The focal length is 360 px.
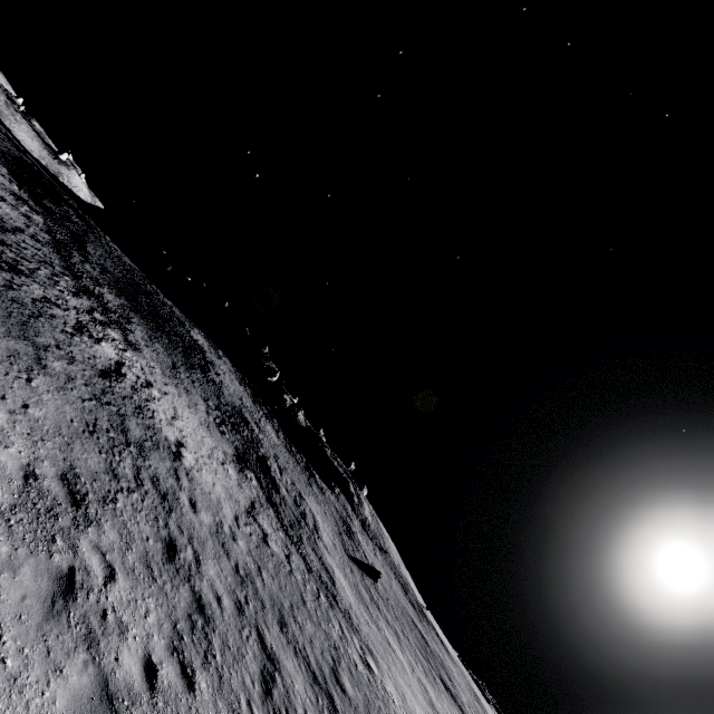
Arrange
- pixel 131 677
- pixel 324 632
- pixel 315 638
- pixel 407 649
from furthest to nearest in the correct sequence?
pixel 407 649 > pixel 324 632 > pixel 315 638 > pixel 131 677

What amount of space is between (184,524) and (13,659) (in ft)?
24.6

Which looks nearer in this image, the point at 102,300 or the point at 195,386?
the point at 102,300

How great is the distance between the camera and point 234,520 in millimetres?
16203

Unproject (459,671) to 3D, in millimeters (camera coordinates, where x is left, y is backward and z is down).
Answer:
(-14869, -52000, 45744)

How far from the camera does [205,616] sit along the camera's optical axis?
28.1 feet

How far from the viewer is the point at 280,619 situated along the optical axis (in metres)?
12.6

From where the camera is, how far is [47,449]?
7816 mm

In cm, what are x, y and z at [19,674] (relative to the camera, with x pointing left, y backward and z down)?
(387, -409, 364)

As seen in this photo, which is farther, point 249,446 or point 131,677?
point 249,446

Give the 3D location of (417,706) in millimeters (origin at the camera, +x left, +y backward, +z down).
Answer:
(-3710, -21781, 21339)

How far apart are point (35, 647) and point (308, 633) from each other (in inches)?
480

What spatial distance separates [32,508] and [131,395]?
33.7ft

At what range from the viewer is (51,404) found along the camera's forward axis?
9328mm

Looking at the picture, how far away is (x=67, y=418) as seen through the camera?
9.49 metres

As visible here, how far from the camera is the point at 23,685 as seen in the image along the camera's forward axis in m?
4.05

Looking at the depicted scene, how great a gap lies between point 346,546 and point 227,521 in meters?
27.4

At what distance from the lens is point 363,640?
20.8 meters

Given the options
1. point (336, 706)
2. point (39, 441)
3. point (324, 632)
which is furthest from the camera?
point (324, 632)

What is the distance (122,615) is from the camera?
6.22 m

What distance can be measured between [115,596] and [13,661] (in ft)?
7.95

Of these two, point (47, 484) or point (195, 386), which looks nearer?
point (47, 484)

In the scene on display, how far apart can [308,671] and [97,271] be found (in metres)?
31.2
